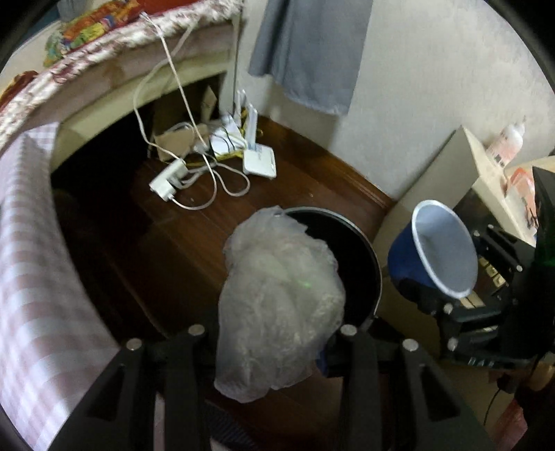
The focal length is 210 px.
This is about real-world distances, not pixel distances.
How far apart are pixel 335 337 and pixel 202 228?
552 mm

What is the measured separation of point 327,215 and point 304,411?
477 mm

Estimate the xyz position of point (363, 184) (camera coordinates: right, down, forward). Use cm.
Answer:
(32.8, -18.5, 69.3)

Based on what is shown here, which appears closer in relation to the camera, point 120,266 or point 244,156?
point 120,266

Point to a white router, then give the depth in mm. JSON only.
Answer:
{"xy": [260, 162], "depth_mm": 679}

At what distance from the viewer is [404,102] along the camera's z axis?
40.5cm

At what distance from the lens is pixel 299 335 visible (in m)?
0.074

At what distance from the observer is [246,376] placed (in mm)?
67

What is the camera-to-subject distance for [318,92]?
1.253 feet

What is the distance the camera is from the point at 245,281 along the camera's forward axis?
0.085 meters

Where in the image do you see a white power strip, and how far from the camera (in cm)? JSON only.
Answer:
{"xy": [166, 180], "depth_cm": 58.2}

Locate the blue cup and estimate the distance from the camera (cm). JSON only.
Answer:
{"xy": [444, 253], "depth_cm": 15.6}

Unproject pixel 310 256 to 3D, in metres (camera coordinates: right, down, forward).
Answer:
(0.017, 0.009, 0.094)

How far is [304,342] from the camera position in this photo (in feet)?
0.241

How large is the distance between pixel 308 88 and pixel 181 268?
53.9 centimetres

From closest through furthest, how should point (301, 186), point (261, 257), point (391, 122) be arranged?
point (261, 257) → point (391, 122) → point (301, 186)

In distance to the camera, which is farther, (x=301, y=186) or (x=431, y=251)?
(x=301, y=186)

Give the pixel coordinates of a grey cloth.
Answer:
(309, 52)

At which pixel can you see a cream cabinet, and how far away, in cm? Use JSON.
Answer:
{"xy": [447, 173], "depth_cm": 40.3}

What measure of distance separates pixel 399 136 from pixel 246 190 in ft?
1.662

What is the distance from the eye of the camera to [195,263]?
535mm

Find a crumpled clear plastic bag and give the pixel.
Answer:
[280, 295]

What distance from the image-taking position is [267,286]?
0.269 ft
